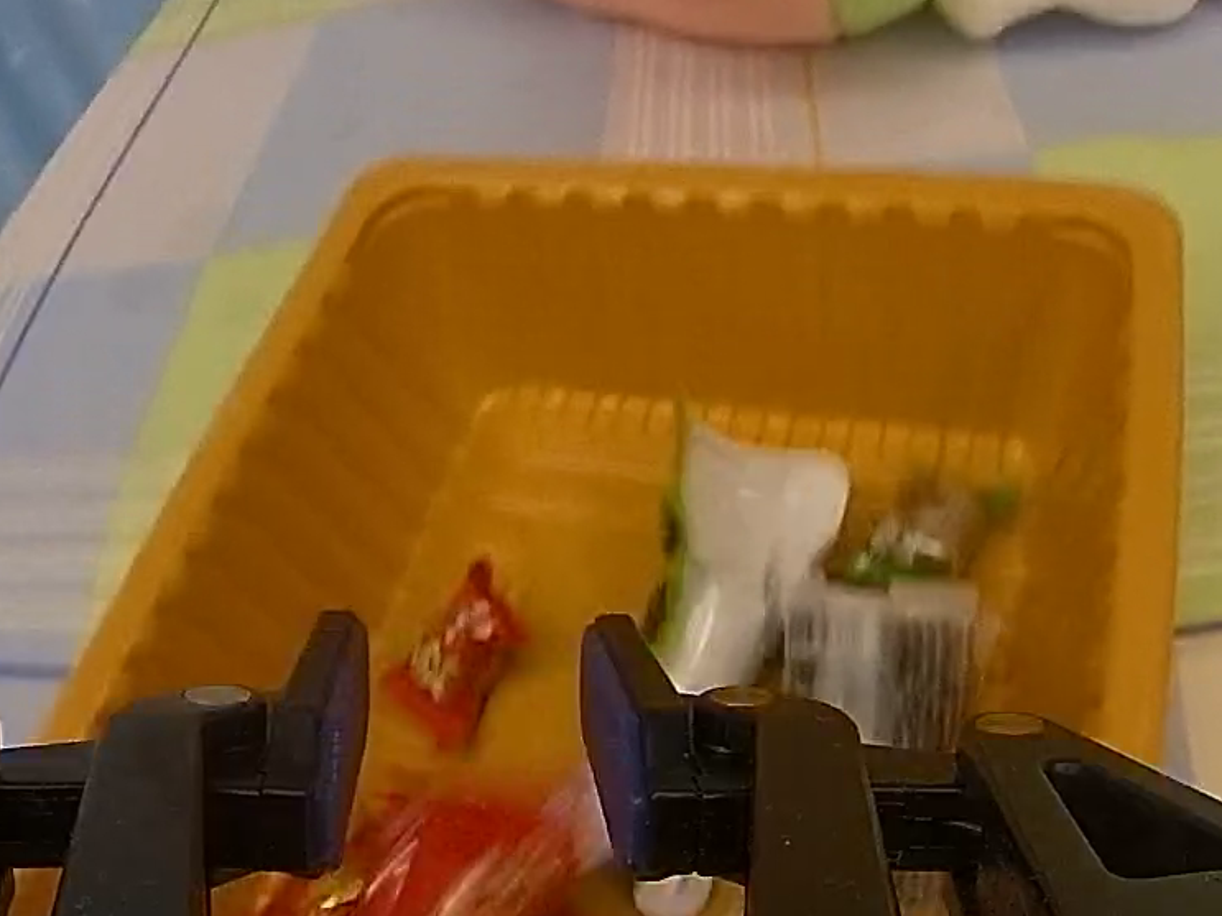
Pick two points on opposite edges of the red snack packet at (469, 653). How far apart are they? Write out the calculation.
Physical size ≈ 3.5 cm
Edge pixels: (417, 720), (507, 606)
Apparent size = √((507 - 417)² + (720 - 606)²) = 145 px
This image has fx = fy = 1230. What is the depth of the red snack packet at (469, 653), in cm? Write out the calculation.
Depth = focal length × physical size / apparent size = 1230 × 3.5 / 145 = 29.7 cm
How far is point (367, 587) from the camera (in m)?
0.31
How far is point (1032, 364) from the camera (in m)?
0.28
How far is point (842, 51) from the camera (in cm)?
42.7
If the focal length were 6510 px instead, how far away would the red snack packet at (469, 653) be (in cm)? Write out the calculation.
Depth = focal length × physical size / apparent size = 6510 × 3.5 / 145 = 157.1 cm
